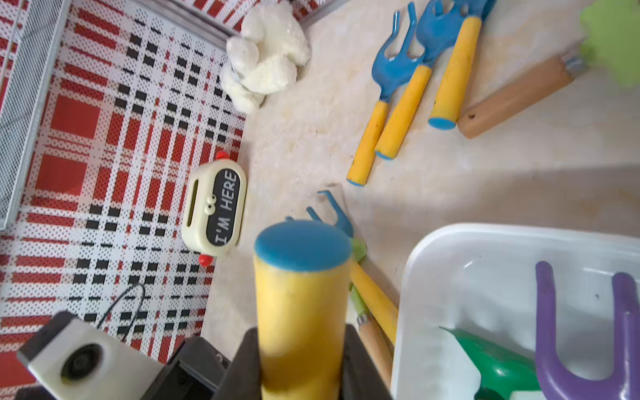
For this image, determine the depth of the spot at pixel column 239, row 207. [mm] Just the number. 606
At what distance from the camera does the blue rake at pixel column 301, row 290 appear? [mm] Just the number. 64
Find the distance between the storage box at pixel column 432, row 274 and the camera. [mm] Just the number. 244
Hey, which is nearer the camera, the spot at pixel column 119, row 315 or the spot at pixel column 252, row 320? spot at pixel column 252, row 320
